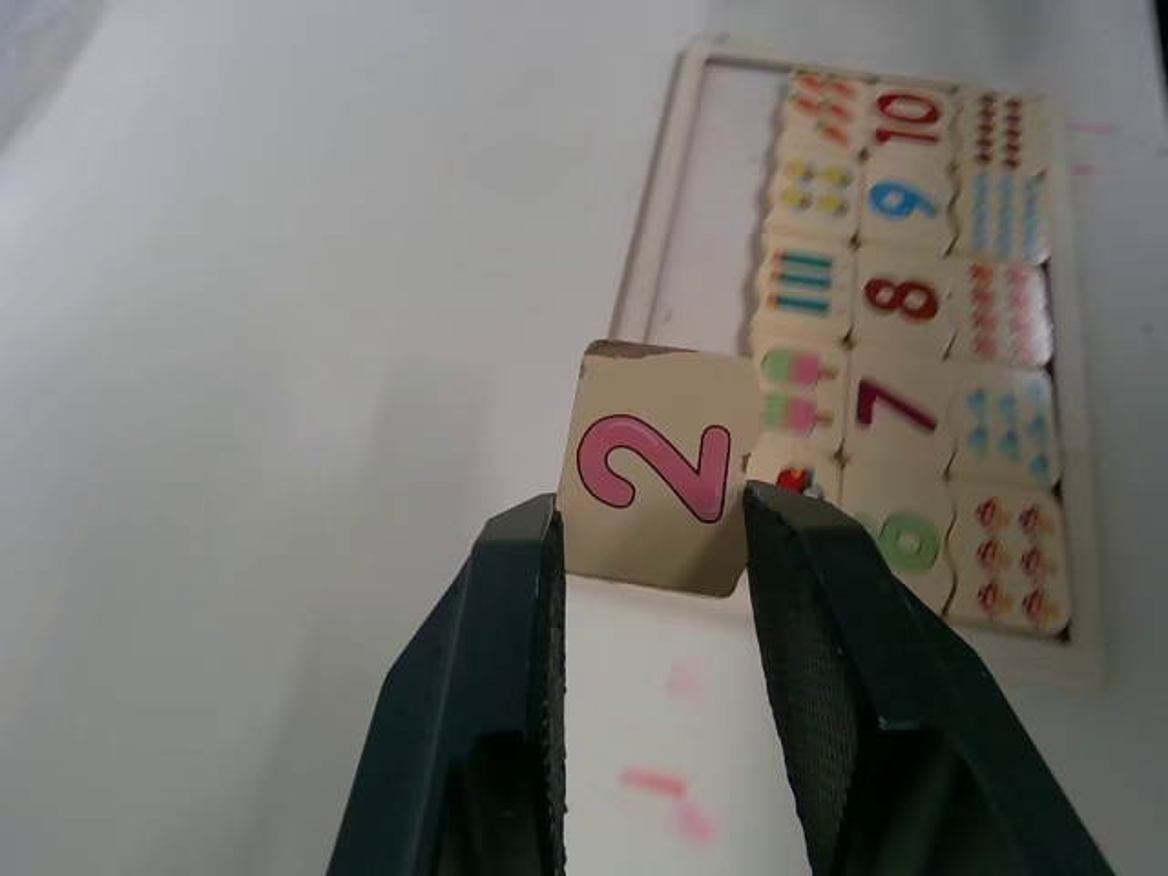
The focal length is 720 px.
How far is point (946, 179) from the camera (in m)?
0.23
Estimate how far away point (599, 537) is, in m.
0.10
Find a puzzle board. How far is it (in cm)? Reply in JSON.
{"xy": [858, 232], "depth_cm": 21.8}
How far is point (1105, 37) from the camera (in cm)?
25.7
